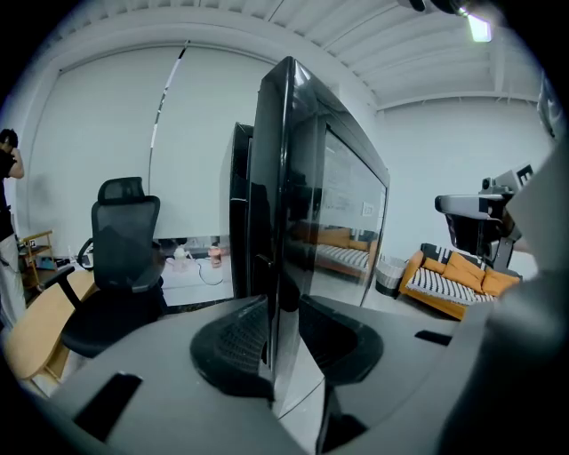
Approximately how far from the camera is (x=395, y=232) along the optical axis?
5.412 feet

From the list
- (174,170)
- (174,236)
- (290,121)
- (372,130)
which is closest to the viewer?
(290,121)

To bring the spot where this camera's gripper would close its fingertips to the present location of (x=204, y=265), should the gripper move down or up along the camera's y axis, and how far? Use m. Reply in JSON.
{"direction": "down", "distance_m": 0.263}

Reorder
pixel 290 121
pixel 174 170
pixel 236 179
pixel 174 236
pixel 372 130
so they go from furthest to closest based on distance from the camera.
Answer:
pixel 372 130
pixel 174 236
pixel 174 170
pixel 236 179
pixel 290 121

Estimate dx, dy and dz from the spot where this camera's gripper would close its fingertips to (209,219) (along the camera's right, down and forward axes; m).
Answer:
(-0.657, -0.129, 0.963)

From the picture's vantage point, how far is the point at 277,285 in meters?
0.094

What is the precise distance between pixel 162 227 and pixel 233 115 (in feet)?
3.741

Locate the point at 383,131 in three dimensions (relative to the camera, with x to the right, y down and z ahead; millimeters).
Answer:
(1611, -1571, 1584)

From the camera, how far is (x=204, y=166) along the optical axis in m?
0.956

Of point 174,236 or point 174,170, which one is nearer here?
point 174,170

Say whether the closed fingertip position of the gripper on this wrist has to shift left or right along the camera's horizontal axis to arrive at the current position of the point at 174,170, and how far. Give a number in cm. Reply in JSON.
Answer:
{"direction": "left", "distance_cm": 88.1}

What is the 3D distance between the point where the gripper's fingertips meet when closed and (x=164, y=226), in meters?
1.270

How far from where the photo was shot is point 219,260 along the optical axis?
1017mm

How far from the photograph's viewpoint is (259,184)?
9.7 cm

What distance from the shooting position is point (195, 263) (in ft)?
3.285

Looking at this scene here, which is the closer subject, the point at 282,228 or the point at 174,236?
the point at 282,228

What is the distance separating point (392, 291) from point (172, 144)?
8.408ft

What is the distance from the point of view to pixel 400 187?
1546 millimetres

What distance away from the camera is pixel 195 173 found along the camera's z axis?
36.80 inches

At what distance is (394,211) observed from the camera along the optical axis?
1654 mm

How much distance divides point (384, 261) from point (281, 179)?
1690 millimetres

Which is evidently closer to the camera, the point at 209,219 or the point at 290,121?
the point at 290,121

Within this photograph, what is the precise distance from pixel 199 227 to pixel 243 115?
1.096 metres

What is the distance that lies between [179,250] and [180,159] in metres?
0.726

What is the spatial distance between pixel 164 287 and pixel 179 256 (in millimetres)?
270

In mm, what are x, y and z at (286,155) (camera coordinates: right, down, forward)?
(2, -47, 80)

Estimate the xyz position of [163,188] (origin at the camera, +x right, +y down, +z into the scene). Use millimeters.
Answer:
(-964, -311, 829)
